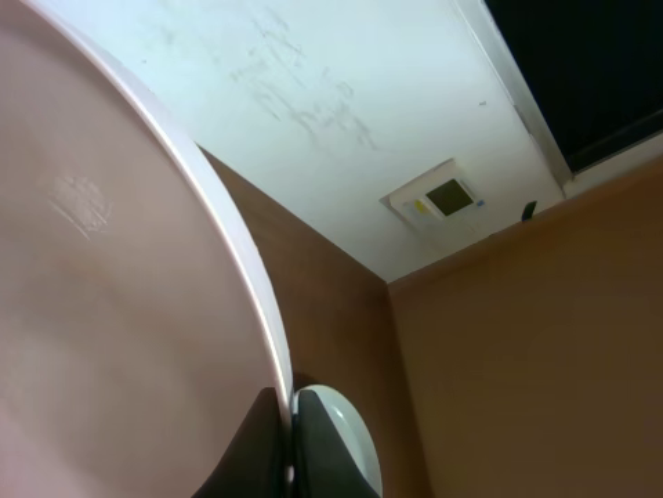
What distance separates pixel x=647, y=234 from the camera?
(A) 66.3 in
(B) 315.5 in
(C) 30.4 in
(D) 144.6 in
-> C
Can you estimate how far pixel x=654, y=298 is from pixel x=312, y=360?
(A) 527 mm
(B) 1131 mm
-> A
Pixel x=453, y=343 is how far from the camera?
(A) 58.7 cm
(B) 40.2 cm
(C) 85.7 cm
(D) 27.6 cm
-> C
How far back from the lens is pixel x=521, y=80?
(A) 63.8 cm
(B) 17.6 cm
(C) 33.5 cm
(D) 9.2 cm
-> A
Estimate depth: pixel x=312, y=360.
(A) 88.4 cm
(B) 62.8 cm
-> B
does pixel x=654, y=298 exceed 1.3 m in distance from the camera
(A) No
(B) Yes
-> A
